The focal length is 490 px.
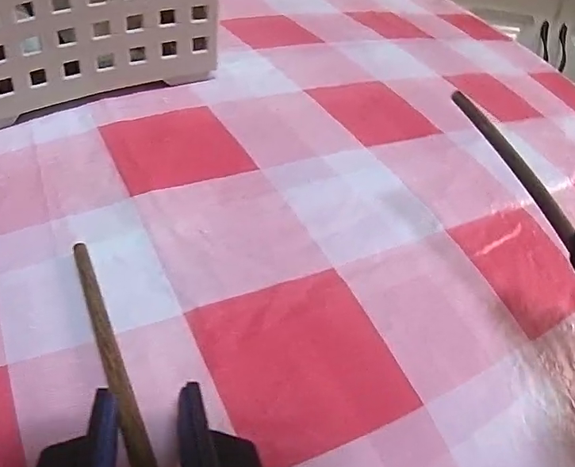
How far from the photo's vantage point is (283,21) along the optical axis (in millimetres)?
344

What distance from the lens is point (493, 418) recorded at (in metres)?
0.14

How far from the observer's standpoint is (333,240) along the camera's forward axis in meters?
0.18

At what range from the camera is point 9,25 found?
0.591ft

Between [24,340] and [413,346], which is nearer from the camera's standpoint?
[24,340]

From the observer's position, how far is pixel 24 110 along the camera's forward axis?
0.21 meters

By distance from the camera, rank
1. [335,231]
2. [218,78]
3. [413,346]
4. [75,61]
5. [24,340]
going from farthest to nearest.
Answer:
[218,78]
[75,61]
[335,231]
[413,346]
[24,340]

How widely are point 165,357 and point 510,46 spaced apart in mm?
429

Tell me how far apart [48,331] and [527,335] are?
16.8 cm

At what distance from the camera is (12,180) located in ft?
0.60

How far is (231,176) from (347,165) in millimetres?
54

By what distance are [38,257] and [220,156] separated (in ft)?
0.29

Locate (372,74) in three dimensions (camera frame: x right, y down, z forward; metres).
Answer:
(0.057, -0.099, 0.295)

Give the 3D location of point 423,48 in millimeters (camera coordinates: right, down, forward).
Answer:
(111, -139, 347)

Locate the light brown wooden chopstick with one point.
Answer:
(117, 383)

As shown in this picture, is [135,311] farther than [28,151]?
No

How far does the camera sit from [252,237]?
0.581ft

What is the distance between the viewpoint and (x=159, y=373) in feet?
0.43
